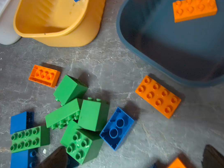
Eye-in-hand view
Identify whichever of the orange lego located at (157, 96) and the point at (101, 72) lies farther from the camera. the point at (101, 72)
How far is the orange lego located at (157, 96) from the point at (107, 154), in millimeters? 115 millimeters
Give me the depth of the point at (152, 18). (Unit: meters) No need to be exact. 0.24 meters
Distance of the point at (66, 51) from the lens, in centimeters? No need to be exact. 31 centimeters
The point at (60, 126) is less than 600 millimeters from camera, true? yep
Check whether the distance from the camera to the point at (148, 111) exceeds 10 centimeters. yep
